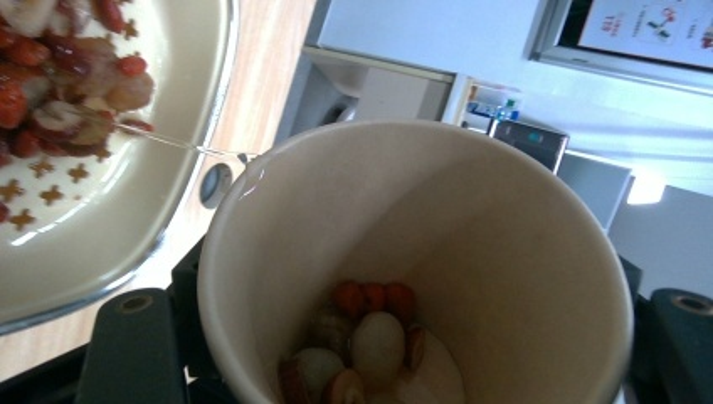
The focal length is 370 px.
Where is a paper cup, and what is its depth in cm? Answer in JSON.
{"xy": [421, 253], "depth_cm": 12.2}
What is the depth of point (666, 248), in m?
1.830
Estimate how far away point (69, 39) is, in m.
0.104
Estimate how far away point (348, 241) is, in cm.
11.7
